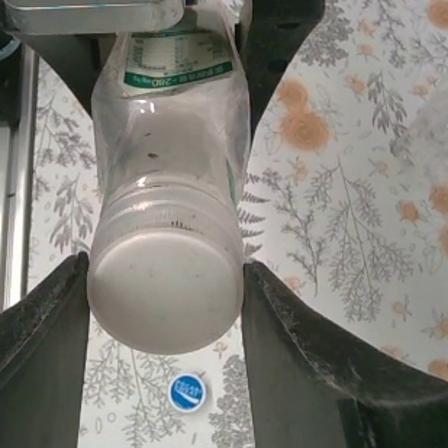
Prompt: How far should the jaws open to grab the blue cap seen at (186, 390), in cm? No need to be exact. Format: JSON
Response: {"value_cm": 3}

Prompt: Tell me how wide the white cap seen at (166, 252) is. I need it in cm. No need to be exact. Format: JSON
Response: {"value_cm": 4}

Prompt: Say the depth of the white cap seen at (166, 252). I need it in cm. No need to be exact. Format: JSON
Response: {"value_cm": 13}

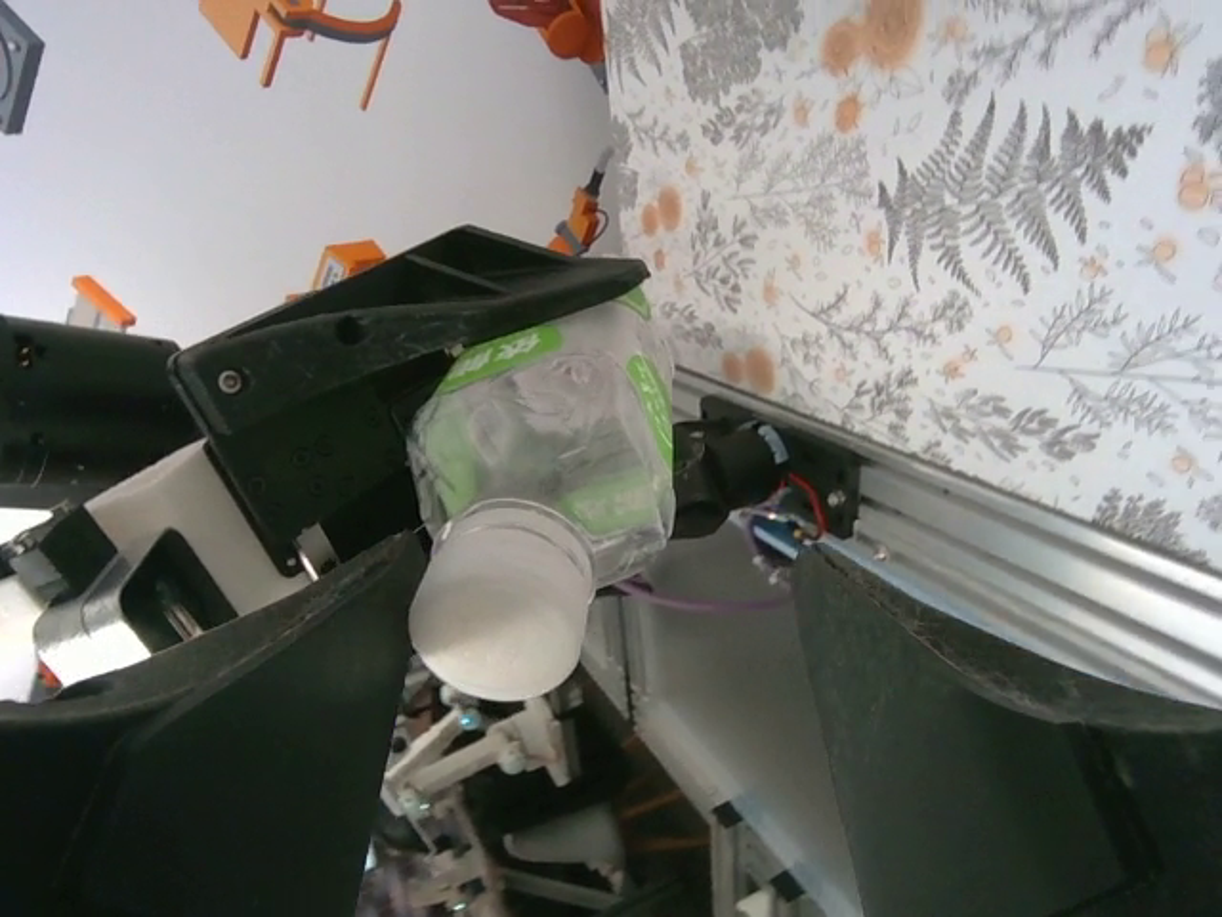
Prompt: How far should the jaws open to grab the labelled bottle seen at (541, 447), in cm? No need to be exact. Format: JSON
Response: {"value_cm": 6}

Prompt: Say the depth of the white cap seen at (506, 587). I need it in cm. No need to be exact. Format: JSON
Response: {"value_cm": 13}

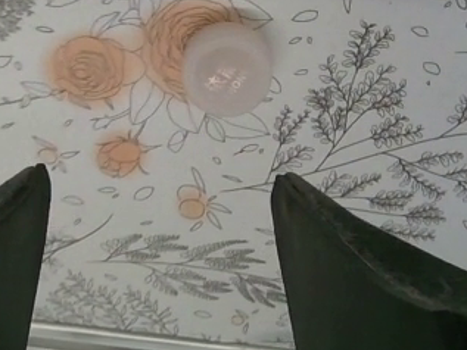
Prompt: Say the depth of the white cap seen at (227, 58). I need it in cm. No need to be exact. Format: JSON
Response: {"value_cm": 20}

